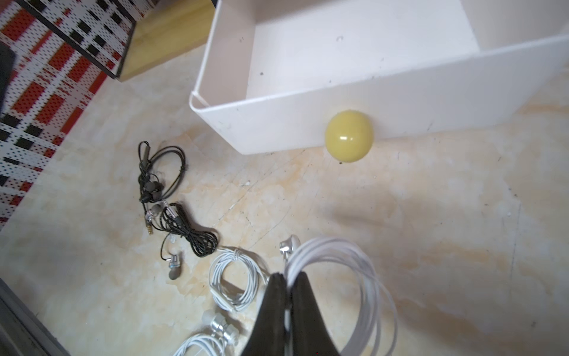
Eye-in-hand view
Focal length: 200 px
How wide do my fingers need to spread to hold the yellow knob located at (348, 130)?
2.7 centimeters
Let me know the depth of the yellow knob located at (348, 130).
11.3 centimeters
